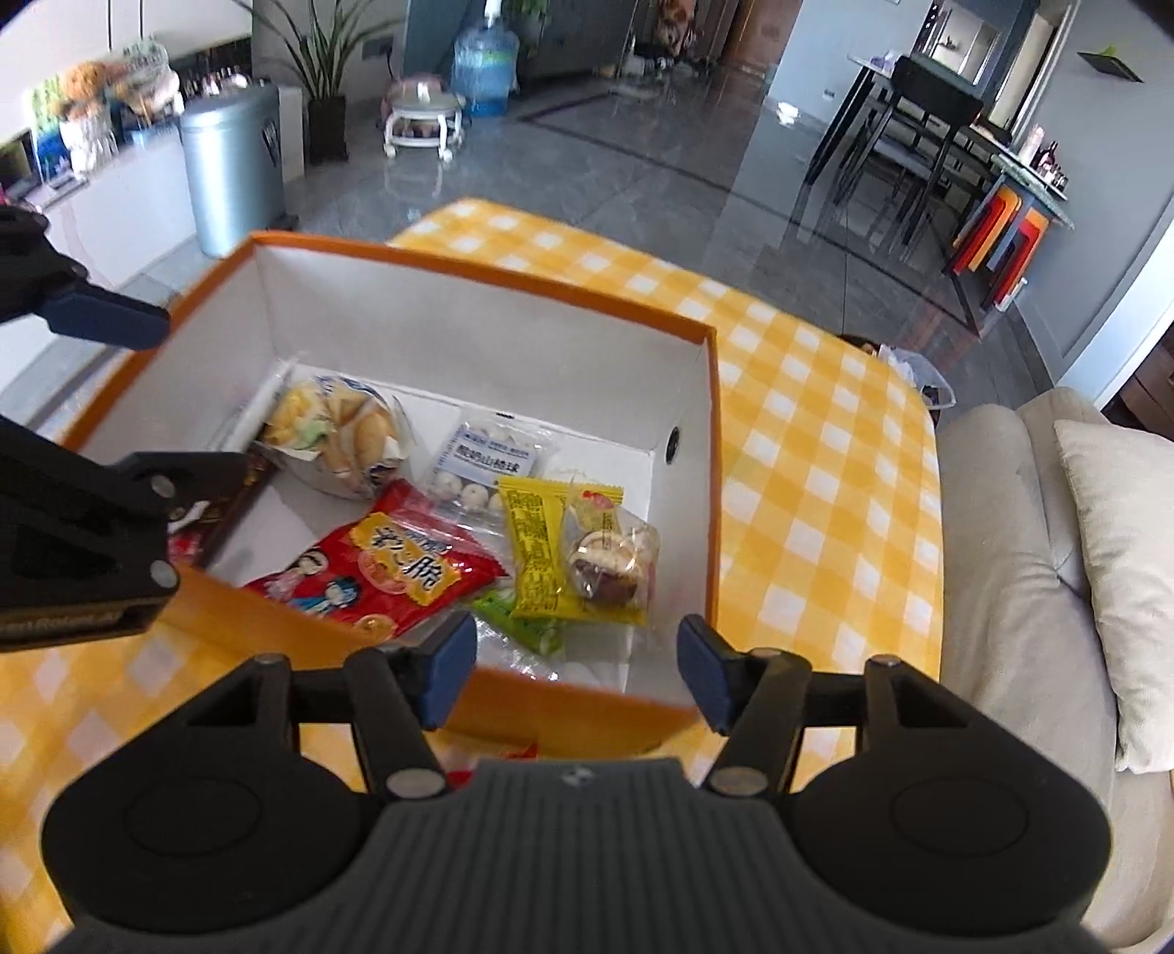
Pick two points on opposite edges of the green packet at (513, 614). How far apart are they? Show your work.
True span ≈ 4.5 cm
Edge pixels: (482, 593), (561, 648)
Span in the image = √((561 − 482)² + (648 − 593)²) = 96 px
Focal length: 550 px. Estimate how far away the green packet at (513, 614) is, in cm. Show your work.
Distance = focal length × true span / span in the image = 550 × 4.5 / 96 = 25.8 cm
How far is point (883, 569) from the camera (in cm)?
35.7
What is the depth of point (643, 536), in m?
0.23
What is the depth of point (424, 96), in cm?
138.9
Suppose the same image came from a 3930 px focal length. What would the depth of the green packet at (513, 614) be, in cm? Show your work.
Distance = focal length × true span / span in the image = 3930 × 4.5 / 96 = 184.2 cm
